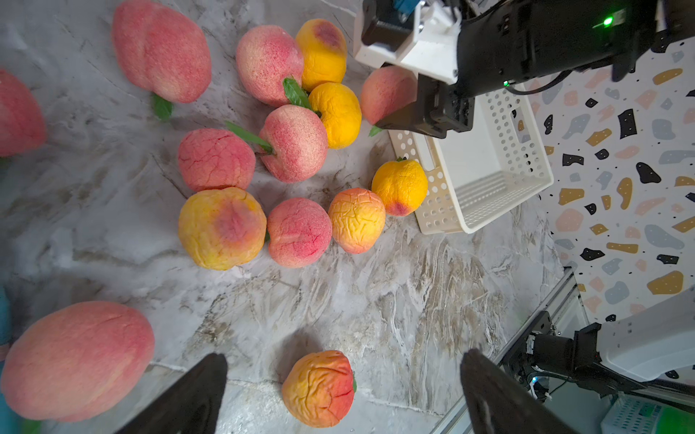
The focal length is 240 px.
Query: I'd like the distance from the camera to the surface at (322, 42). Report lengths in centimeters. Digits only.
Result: 27.5
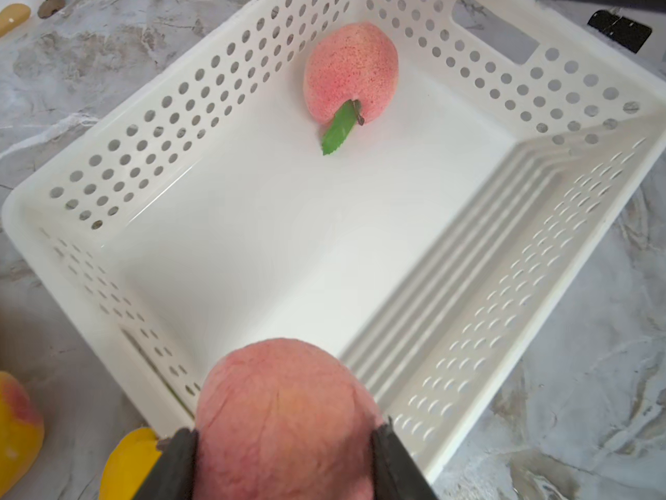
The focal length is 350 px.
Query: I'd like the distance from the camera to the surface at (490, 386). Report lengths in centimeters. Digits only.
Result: 18.1
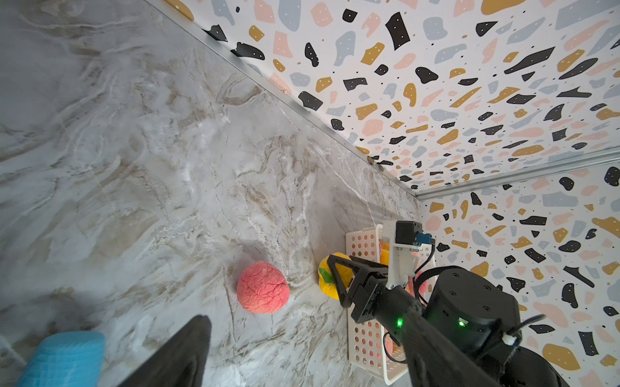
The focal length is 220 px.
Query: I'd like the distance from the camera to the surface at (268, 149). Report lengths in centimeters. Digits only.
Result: 36.2
